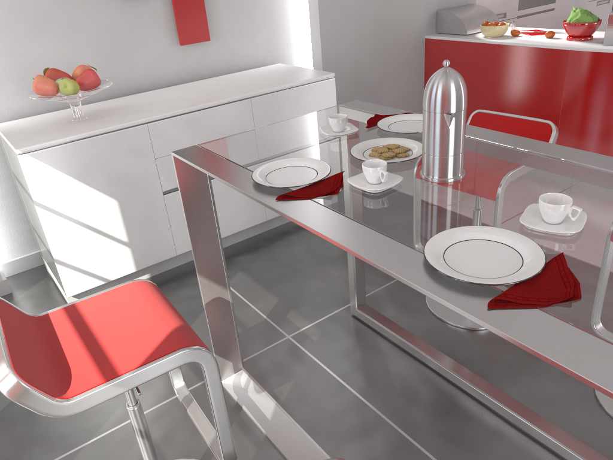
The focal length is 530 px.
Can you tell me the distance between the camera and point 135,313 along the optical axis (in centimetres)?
138

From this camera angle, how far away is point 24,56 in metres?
2.82

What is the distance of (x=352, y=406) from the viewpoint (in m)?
2.01

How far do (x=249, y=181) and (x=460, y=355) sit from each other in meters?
1.29

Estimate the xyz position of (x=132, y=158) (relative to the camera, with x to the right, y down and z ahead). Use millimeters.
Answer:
(-867, -357, 2648)

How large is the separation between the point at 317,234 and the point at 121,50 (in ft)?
8.12

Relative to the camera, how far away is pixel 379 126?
1.73 meters

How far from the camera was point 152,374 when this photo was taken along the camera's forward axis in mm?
1209

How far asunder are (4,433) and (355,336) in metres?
1.45

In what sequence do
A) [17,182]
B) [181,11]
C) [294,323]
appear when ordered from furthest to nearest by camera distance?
1. [181,11]
2. [17,182]
3. [294,323]

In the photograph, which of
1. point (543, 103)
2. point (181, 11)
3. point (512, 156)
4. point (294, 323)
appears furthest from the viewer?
point (543, 103)

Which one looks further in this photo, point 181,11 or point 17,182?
point 181,11

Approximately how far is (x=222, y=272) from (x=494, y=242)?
1.14 metres

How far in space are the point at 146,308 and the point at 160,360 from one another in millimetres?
230

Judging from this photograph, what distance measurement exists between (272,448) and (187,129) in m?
1.65

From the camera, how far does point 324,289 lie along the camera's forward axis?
8.95ft

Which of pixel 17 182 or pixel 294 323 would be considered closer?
pixel 294 323

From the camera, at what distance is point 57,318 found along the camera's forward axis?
1392 mm

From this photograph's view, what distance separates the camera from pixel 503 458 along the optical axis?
1759mm

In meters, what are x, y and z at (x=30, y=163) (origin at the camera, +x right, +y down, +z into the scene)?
(-1.24, -0.30, 2.38)

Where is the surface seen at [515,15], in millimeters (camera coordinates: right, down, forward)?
(1890, -1939, 4796)

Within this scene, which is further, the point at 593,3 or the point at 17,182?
the point at 593,3

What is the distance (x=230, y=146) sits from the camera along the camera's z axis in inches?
67.9
